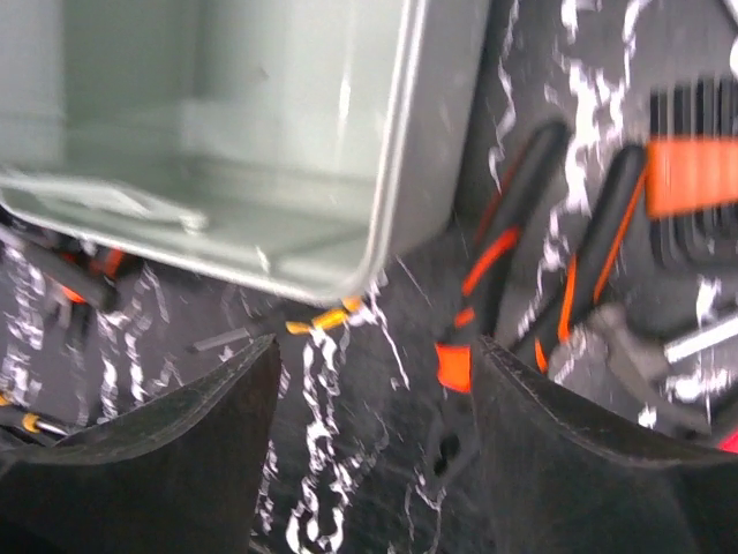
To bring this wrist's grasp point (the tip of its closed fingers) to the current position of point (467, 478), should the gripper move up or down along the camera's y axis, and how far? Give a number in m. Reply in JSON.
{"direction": "down", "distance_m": 0.090}

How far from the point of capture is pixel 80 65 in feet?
0.925

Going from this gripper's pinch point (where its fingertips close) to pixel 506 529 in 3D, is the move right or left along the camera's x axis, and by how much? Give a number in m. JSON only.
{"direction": "right", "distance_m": 0.029}

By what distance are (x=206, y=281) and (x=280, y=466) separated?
13.5cm

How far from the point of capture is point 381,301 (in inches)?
11.10

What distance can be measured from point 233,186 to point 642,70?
0.752ft

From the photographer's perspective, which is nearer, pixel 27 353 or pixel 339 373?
pixel 339 373

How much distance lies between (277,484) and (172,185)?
0.696 feet

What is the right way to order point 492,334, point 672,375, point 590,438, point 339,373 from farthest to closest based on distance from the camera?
point 339,373
point 492,334
point 672,375
point 590,438

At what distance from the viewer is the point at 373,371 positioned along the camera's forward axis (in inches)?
11.46

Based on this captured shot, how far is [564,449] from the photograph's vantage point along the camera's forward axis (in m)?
0.073

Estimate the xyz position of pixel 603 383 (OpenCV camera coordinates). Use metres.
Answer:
(0.110, 0.050, 0.231)

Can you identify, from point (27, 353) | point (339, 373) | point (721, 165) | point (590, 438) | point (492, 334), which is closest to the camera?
point (590, 438)

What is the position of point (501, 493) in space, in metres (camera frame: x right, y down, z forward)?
(0.029, 0.048, 0.110)

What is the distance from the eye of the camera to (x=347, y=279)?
16.6 centimetres

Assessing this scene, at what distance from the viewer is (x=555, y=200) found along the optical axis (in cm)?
23.1

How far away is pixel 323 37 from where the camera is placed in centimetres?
27.1

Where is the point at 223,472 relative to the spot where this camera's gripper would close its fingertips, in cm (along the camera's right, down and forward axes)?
(-2.9, 1.7, -5.3)

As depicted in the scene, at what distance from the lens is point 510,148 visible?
23.7cm

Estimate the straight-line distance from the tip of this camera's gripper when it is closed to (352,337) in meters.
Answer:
0.147

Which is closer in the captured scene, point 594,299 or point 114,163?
point 594,299

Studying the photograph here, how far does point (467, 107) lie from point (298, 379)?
7.48 inches

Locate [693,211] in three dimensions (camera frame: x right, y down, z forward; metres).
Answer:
(0.132, -0.027, 0.200)

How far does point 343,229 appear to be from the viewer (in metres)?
0.261

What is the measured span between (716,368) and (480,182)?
0.132 metres

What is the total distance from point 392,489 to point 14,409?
1.342 ft

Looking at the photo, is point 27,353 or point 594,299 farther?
point 27,353
